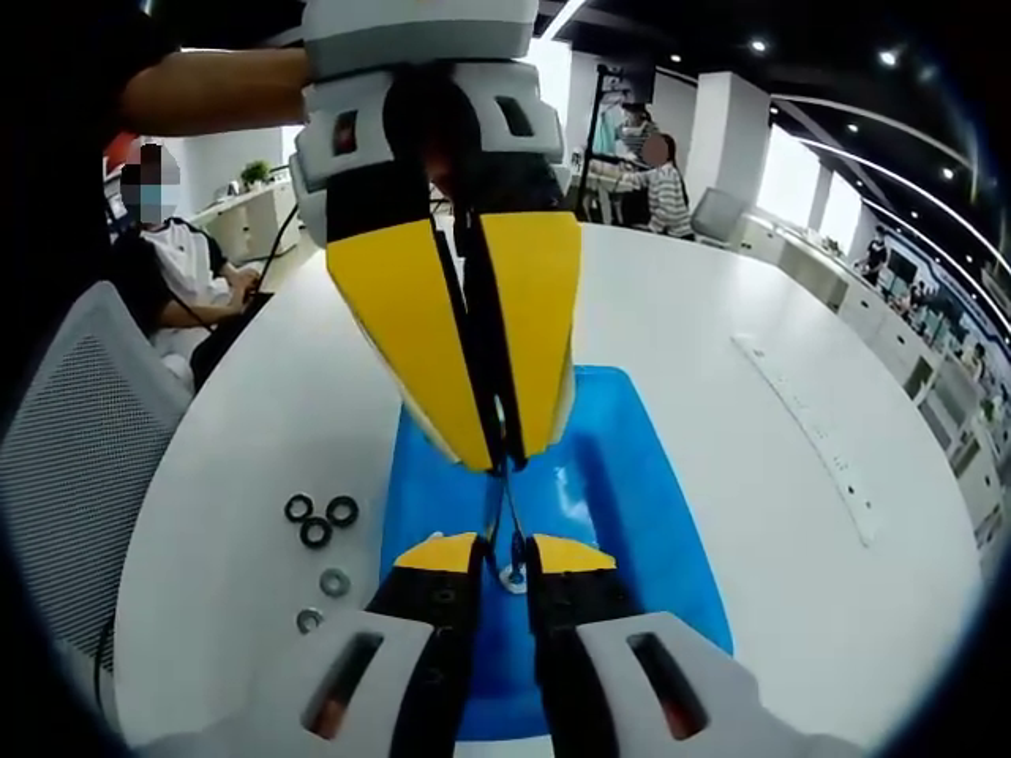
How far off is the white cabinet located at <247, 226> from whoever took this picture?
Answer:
228.4 cm
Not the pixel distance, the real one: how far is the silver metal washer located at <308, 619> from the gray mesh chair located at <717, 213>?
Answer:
241.7 cm
